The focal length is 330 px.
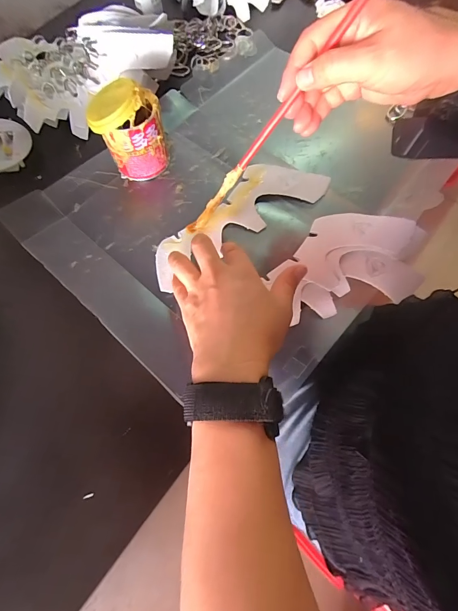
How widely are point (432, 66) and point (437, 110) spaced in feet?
0.154

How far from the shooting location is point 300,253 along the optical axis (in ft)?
1.096

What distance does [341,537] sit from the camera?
0.353 metres

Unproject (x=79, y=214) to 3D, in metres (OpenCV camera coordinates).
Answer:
(-0.170, -0.105, 0.370)

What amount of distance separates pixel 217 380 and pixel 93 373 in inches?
19.50

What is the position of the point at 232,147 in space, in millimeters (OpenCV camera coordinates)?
(4, -192, 395)

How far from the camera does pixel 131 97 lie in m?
0.316

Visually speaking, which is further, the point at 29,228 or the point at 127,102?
the point at 29,228

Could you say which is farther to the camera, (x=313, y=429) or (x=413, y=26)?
(x=313, y=429)

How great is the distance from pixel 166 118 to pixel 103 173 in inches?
4.21

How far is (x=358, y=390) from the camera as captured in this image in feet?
1.132

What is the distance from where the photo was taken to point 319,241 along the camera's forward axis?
33.6cm

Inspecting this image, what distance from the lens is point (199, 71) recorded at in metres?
0.442

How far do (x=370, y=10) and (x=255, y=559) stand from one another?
33.1 cm

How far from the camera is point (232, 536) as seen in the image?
0.167 meters

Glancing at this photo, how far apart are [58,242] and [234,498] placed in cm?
30.6

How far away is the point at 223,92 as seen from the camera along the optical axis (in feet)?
1.424

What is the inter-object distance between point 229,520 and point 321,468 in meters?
0.211

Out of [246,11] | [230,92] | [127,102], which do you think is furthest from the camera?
[246,11]

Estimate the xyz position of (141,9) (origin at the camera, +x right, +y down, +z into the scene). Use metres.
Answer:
(-0.132, -0.443, 0.478)

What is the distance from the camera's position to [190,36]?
1.526ft

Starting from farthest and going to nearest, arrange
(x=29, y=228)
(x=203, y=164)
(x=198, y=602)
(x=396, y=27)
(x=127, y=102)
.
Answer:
(x=203, y=164), (x=29, y=228), (x=127, y=102), (x=396, y=27), (x=198, y=602)

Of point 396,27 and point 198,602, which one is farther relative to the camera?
point 396,27
